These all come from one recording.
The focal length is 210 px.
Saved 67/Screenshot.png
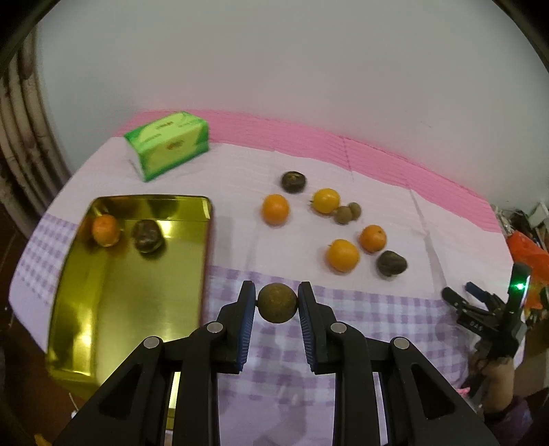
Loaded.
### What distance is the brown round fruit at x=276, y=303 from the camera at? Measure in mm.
Its depth is about 109mm.

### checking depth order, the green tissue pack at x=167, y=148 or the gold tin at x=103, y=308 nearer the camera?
The closer one is the gold tin.

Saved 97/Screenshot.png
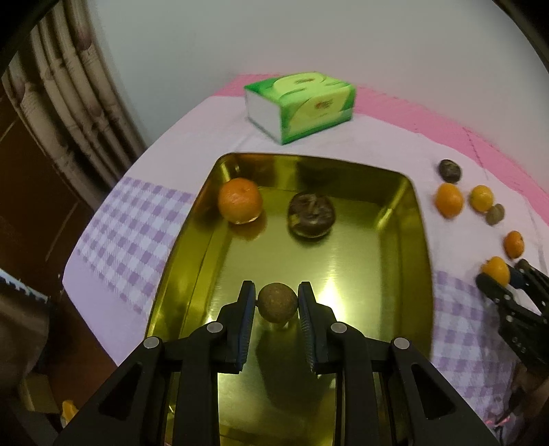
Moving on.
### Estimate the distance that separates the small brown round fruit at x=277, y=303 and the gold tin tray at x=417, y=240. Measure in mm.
116mm

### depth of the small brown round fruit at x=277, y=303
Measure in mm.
That's 109mm.

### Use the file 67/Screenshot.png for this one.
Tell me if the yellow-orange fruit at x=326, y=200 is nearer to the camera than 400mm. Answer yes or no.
Yes.

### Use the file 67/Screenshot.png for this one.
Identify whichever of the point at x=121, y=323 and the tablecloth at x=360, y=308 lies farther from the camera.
The tablecloth at x=360, y=308, I'd say.

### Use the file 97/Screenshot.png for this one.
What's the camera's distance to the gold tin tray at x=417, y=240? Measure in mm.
137mm.

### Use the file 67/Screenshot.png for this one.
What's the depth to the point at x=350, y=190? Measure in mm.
Roughly 350mm from the viewpoint.

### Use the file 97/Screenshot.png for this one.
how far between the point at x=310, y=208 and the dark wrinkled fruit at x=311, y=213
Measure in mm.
approx 5mm

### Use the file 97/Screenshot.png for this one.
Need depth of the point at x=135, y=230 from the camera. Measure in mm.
That's 208mm.

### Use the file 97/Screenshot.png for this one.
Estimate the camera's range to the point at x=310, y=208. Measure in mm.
Roughly 170mm from the viewpoint.

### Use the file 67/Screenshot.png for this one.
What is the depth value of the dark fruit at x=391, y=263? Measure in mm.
The depth is 241mm.

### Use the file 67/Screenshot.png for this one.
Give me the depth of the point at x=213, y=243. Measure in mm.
Somewhere near 250mm.

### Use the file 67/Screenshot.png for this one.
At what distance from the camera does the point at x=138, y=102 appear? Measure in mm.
That's 436mm.

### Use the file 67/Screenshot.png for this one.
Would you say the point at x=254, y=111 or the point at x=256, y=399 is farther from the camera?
The point at x=254, y=111 is the farther one.

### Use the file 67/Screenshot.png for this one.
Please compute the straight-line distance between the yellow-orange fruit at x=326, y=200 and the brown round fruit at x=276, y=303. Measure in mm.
Close to 207mm.

